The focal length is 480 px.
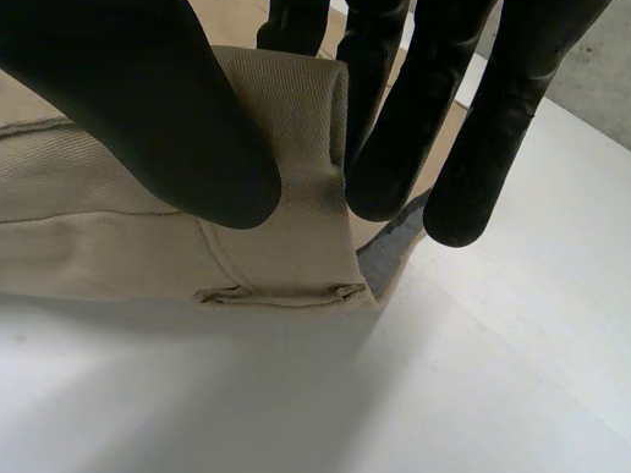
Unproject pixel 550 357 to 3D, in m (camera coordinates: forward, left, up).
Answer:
(0.262, -0.127, -0.066)

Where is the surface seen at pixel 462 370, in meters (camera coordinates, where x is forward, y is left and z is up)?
(0.231, -0.070, -0.064)

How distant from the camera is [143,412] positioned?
0.16 m

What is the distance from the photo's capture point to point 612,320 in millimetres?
312

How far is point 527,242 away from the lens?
343 mm

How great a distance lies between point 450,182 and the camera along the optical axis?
0.12 metres

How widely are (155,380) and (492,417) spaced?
0.15 m

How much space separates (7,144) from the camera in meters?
0.14

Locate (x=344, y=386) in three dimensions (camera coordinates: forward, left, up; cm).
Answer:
(19.9, -1.2, -6.2)

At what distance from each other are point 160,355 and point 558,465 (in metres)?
0.18

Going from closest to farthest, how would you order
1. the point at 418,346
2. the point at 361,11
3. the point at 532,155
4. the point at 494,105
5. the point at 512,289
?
the point at 494,105, the point at 361,11, the point at 418,346, the point at 512,289, the point at 532,155

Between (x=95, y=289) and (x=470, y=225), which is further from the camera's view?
(x=95, y=289)

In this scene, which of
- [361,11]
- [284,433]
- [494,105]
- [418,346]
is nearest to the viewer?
[494,105]

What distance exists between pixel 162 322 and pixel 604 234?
1.228 feet

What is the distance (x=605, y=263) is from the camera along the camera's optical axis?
0.37 metres

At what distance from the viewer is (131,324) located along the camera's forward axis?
18.2cm

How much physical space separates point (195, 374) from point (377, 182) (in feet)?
0.33

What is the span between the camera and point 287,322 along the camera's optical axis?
212 mm

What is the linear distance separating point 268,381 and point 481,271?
0.539ft

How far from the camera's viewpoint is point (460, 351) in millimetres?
239

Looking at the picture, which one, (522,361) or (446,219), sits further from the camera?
(522,361)

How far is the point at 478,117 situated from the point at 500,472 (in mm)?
154

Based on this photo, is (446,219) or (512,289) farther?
(512,289)
